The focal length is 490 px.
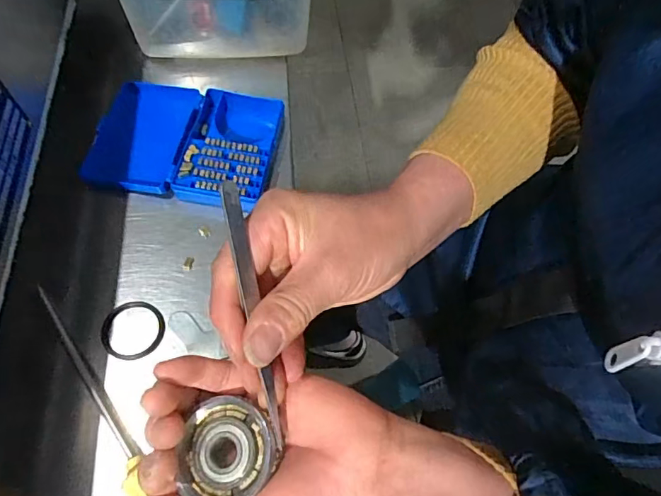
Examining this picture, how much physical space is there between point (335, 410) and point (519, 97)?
0.226 meters

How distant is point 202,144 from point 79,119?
12.9 centimetres

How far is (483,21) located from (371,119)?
1.648ft

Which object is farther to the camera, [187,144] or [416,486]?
[187,144]

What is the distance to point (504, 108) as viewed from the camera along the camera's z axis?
31.0cm

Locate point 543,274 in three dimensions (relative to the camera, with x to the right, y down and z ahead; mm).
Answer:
(148, 18, 341)

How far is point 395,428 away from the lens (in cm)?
22.7

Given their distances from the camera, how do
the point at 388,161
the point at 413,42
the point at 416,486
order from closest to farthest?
the point at 416,486 < the point at 388,161 < the point at 413,42

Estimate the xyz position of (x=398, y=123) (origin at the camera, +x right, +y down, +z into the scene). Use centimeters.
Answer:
(17.9, -32.9, 129.7)

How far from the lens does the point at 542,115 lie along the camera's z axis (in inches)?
12.41

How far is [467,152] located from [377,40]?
4.086 ft

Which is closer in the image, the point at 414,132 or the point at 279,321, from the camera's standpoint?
the point at 279,321

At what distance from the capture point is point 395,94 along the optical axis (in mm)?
1348

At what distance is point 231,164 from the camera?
38.3 centimetres

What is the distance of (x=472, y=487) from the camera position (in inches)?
8.65

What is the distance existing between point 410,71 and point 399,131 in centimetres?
22.3

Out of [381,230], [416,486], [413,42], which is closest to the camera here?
[416,486]

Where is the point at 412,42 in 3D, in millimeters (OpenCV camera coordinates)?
(241, -600, 1431)

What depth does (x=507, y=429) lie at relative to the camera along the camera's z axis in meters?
0.358

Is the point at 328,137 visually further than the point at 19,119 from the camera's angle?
Yes

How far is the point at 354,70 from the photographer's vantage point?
4.455 ft

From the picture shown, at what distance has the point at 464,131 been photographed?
0.298 m

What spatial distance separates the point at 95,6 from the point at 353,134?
2.803 feet
